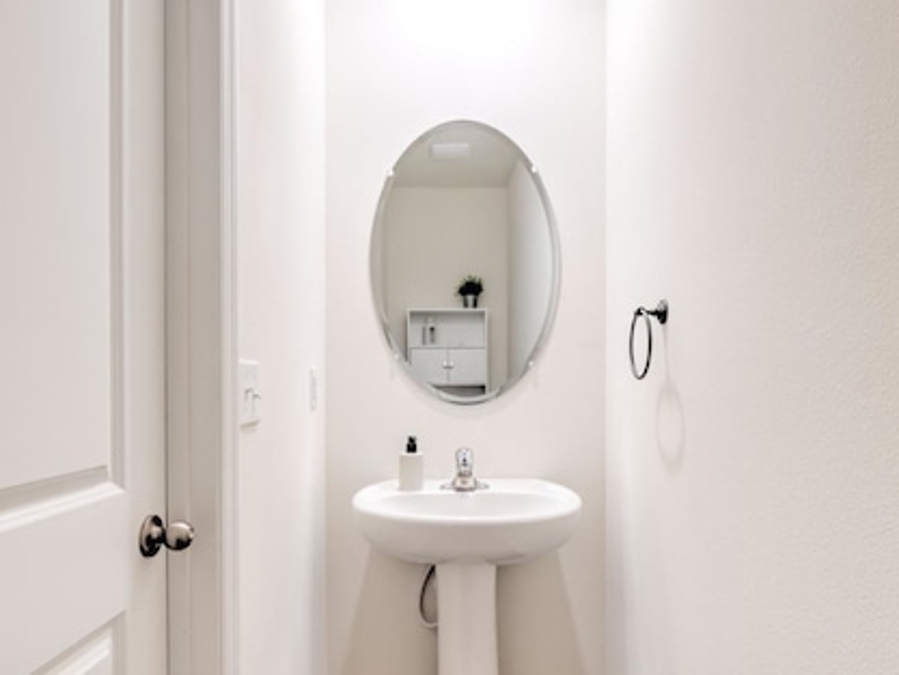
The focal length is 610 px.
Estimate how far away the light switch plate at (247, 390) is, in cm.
110.7
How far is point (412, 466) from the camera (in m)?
1.73
